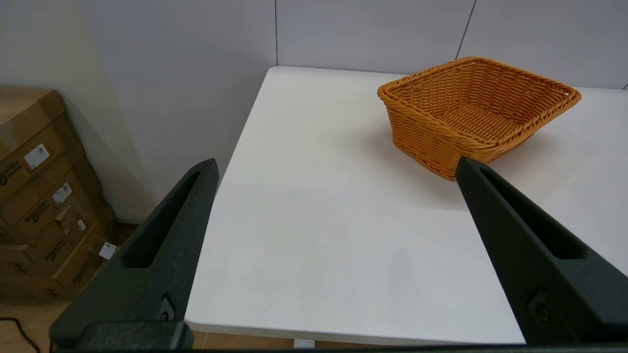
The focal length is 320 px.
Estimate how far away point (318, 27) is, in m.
0.644
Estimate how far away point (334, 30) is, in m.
0.648
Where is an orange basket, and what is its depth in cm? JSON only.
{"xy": [469, 107], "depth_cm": 60.7}
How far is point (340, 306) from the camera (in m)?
0.298
